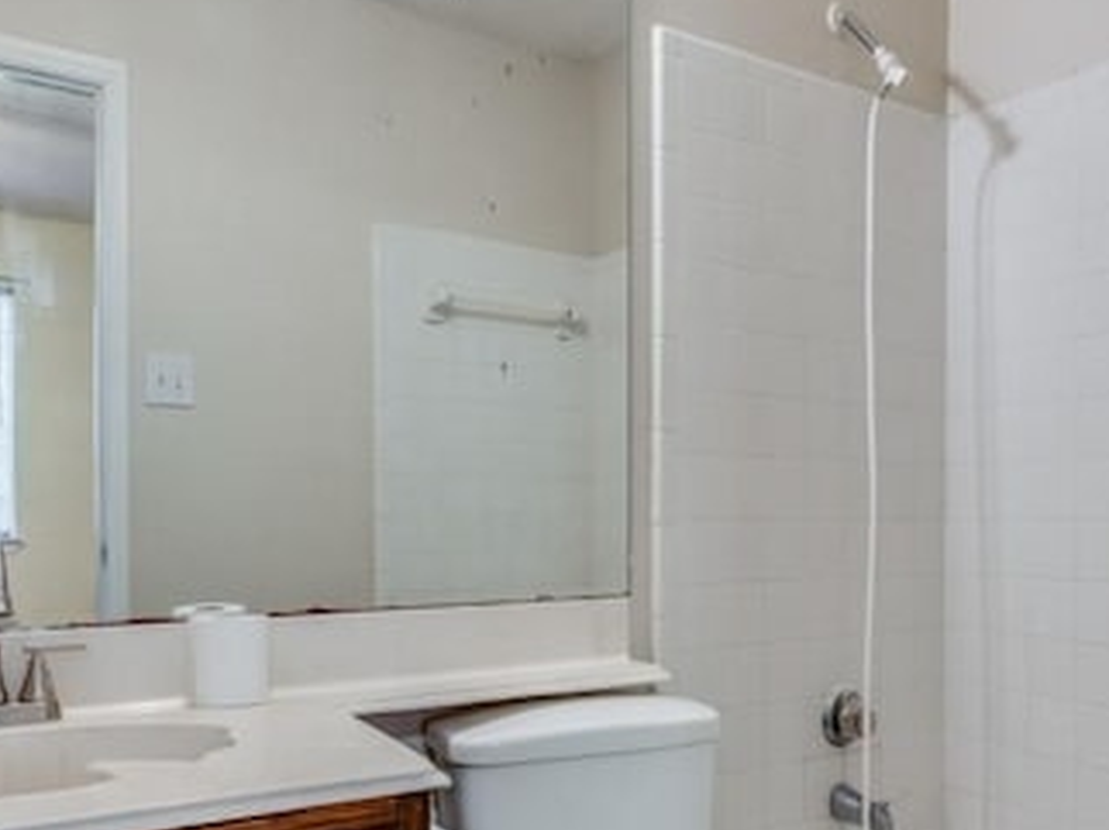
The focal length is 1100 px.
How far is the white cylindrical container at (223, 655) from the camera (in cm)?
139.6
